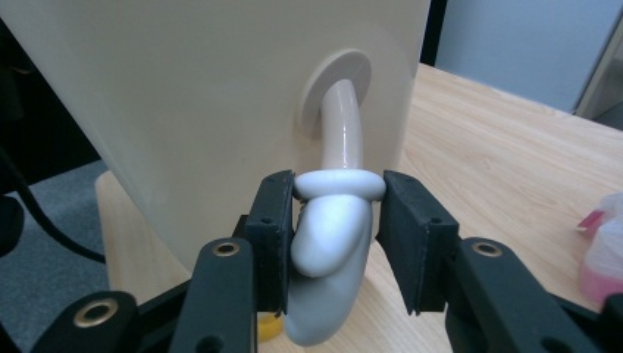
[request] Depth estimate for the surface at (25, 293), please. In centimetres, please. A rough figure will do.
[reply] about 103 centimetres
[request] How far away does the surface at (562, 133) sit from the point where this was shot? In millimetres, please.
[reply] about 410 millimetres
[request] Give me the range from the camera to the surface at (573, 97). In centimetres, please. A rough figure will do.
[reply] about 128 centimetres
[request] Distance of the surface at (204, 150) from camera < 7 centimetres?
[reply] no
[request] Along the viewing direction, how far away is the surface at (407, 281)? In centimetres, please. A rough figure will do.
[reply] about 8 centimetres
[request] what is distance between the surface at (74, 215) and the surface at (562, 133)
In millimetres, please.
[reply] about 1526 millimetres
